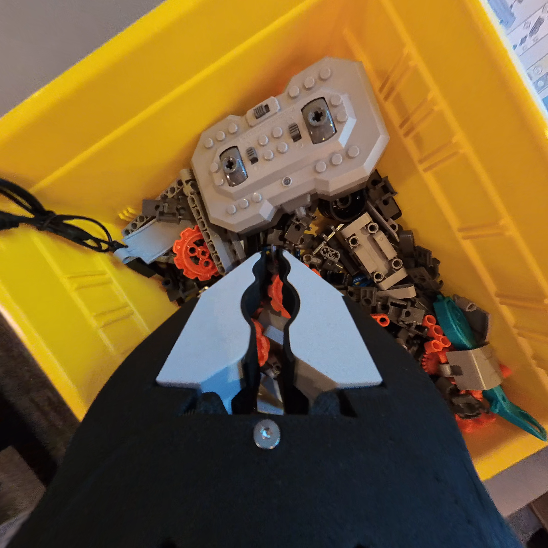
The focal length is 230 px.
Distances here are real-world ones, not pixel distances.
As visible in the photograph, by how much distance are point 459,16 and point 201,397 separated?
15.9 cm

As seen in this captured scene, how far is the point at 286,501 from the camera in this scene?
4.1 cm

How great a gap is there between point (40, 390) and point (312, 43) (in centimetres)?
138.9

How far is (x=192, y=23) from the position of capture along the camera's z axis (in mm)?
88

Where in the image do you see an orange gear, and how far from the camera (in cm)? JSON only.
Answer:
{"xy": [192, 257], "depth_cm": 17.1}

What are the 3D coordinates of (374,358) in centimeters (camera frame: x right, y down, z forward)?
(3.1, 2.6, 7.0)

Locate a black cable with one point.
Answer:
[53, 225]

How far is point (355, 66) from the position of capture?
0.108 m

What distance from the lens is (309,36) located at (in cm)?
12.0

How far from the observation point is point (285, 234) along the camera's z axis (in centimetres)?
16.7

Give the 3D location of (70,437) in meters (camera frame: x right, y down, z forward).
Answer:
(-0.834, 0.668, 0.940)

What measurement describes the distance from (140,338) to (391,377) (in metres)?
0.132

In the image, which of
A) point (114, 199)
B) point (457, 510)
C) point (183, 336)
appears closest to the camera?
point (457, 510)

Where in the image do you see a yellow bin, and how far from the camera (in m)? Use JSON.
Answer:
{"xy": [89, 124], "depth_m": 0.099}

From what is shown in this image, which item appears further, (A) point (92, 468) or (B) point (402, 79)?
(B) point (402, 79)

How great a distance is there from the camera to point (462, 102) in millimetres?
101

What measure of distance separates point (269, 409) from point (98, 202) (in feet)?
0.584

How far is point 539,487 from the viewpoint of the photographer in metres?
0.203

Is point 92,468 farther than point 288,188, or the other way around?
point 288,188

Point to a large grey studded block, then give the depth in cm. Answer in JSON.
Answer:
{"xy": [290, 154], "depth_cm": 11.5}

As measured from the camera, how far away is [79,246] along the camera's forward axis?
0.132m
